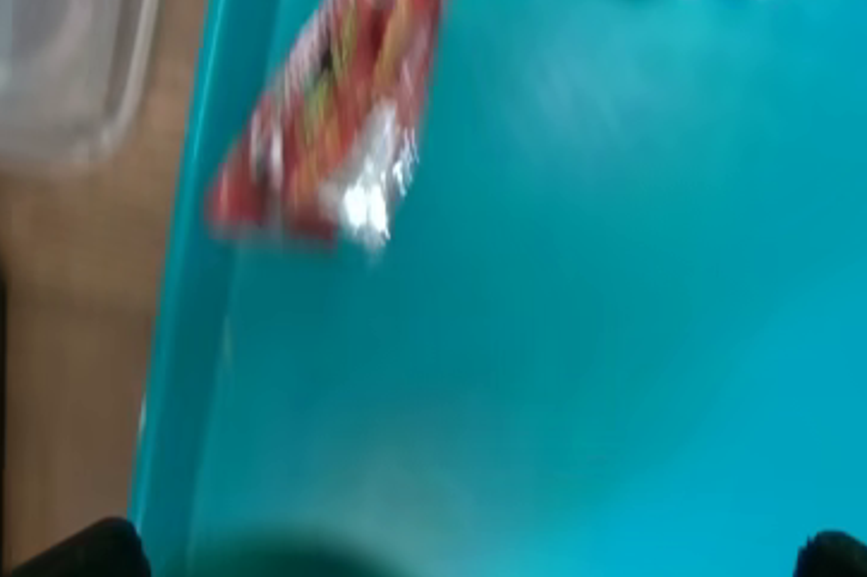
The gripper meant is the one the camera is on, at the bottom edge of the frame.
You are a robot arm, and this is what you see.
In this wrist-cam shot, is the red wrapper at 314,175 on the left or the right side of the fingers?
left
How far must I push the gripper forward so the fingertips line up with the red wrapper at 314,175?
12 centimetres
